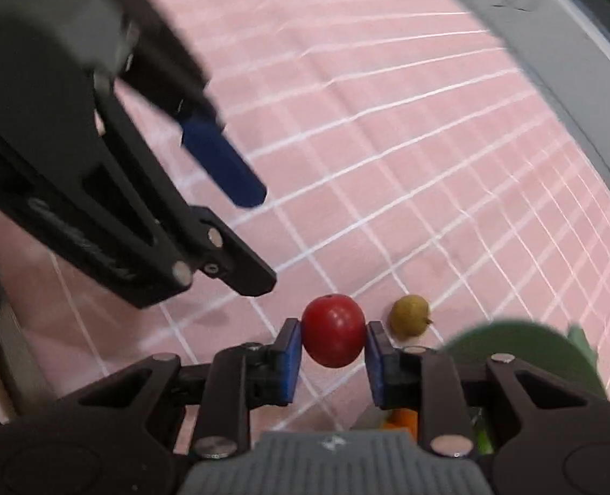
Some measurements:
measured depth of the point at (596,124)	125 cm.
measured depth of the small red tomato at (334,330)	15 cm.
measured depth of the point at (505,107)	41 cm.
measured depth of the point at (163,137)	26 cm.
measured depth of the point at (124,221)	9 cm.
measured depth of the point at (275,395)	10 cm.
